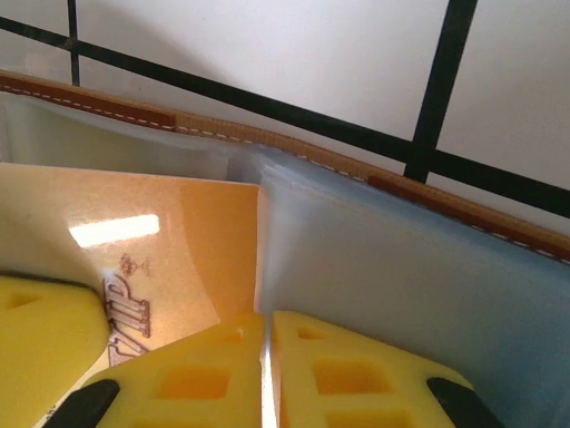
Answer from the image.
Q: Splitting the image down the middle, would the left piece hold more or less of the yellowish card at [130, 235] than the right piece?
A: more
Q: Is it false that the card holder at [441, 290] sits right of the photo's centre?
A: no
